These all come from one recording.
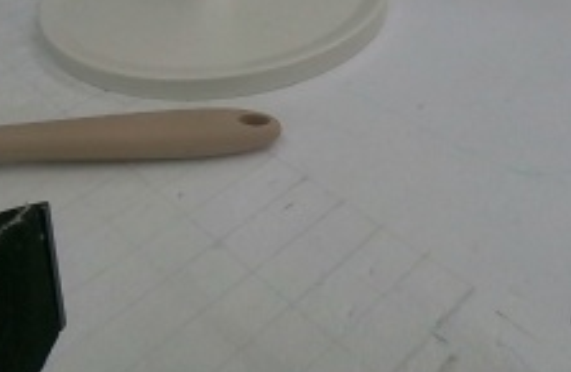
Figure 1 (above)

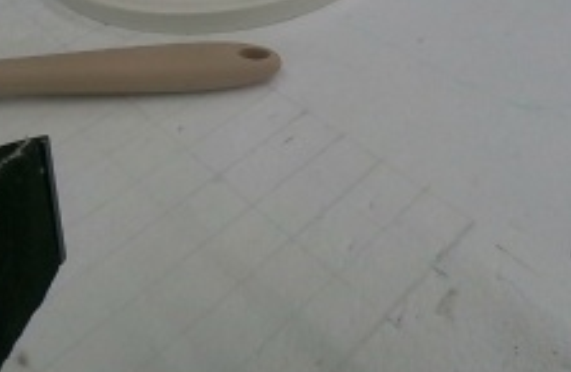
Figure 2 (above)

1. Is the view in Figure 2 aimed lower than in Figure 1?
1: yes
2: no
1: yes
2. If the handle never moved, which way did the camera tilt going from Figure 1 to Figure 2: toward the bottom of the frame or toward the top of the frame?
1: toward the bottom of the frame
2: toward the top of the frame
1: toward the bottom of the frame
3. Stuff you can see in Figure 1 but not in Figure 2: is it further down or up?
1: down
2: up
2: up
